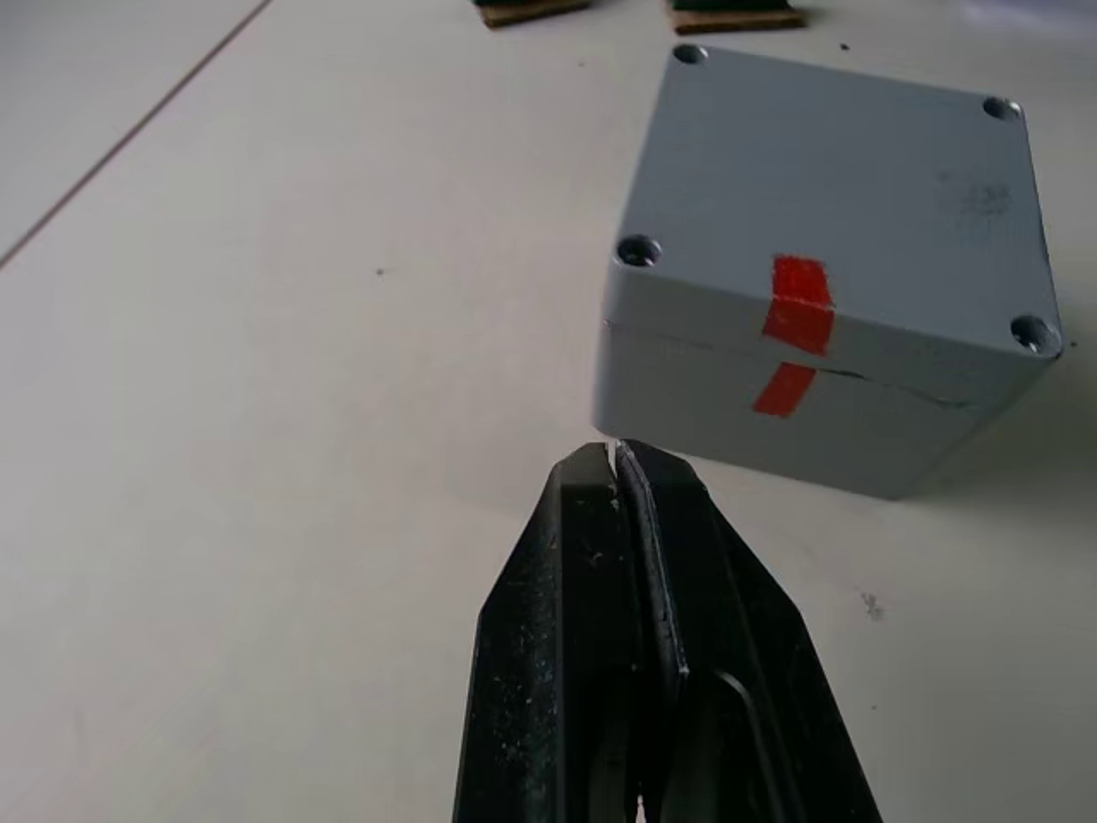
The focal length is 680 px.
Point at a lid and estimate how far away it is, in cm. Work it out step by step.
Location: (842, 191)
Edges: (634, 180), (1048, 263)
Size in the image = √((1048 - 634)² + (263 - 180)²) = 422 px
True size ≈ 7.7 cm
Depth = focal length × true size / size in the image = 680 × 7.7 / 422 = 12.4 cm
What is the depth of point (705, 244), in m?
0.120
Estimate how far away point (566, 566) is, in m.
0.066
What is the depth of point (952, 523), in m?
0.156
